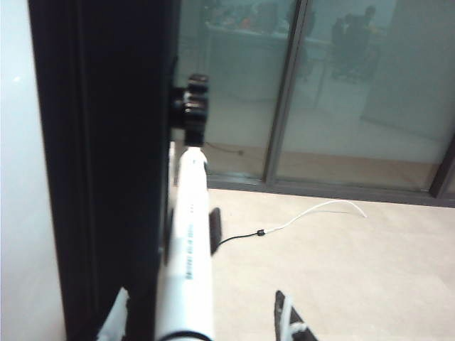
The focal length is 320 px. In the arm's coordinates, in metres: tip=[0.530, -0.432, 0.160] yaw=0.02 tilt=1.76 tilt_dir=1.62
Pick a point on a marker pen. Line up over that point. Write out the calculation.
Marker pen: at (188, 242)
Going straight down, the gripper lands at: (201, 295)
Gap right in the picture ≈ -0.007 m
Gap up in the picture ≈ 0.015 m
Picture right, in the arm's axes = (cos(yaw), sin(yaw)) = (cos(0.02), sin(0.02)) = (1.000, 0.020)
Picture up, in the arm's axes = (-sin(yaw), cos(yaw)) = (-0.020, 1.000)
Move = gap right * picture right + gap up * picture up = -0.007 * (1.000, 0.020) + 0.015 * (-0.020, 1.000) = (-0.007, 0.015) m
Target = tip + move = (0.530, -0.432) + (-0.007, 0.015) = (0.523, -0.417) m
Distance to move = sqrt((-0.007)^2 + 0.015^2) = 0.017 m
Lined up before the move (within 0.02 m)? 0.017 < 0.02, so yes
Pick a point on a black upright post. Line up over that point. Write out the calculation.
Black upright post: at (107, 142)
Going straight down, the gripper lands at: (201, 295)
Gap right in the picture ≈ -0.031 m
Gap up in the picture ≈ 0.008 m
Picture right, in the arm's axes = (cos(yaw), sin(yaw)) = (cos(0.02), sin(0.02)) = (1.000, 0.020)
Picture up, in the arm's axes = (-sin(yaw), cos(yaw)) = (-0.020, 1.000)
Move = gap right * picture right + gap up * picture up = -0.031 * (1.000, 0.020) + 0.008 * (-0.020, 1.000) = (-0.031, 0.007) m
Target = tip + move = (0.530, -0.432) + (-0.031, 0.007) = (0.499, -0.425) m
Distance to move = sqrt((-0.031)^2 + 0.007^2) = 0.032 m
Lined up before the move (within 0.02 m)? 0.032 >= 0.02, so no
